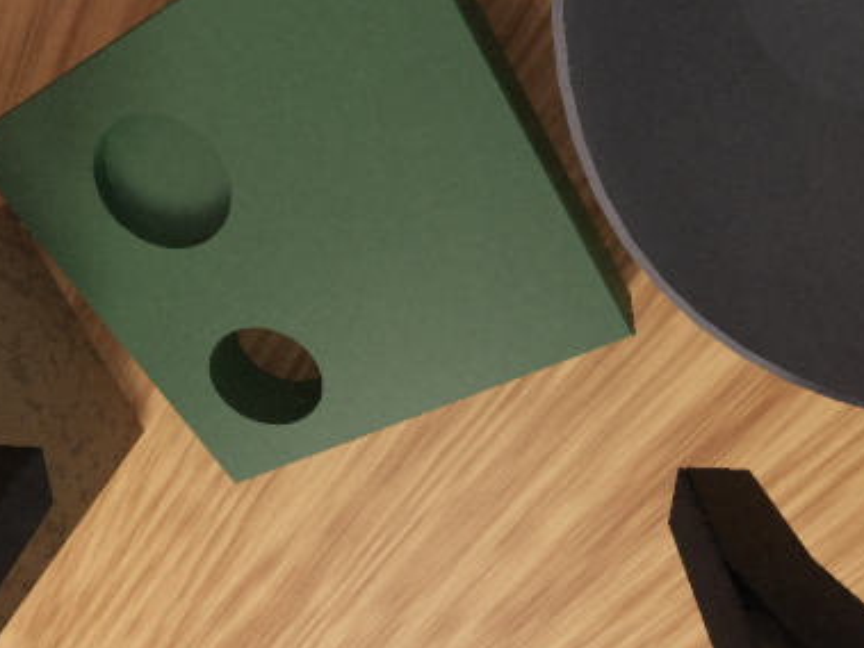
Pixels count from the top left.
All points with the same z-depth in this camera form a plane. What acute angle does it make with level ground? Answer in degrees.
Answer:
about 33°
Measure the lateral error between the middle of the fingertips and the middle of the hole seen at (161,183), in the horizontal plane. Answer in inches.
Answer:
about 2.0 inches
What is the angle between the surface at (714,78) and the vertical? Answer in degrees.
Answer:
about 44°
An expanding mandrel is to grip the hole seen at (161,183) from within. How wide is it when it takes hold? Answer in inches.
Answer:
about 0.9 inches
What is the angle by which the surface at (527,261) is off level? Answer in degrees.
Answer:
about 0°
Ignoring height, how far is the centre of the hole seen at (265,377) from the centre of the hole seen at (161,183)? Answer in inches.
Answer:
about 1.6 inches
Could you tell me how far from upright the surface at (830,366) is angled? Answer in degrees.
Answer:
about 5°
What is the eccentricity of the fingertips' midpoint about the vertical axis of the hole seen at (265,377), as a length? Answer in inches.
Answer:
about 0.9 inches
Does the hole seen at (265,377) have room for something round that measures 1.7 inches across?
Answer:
no
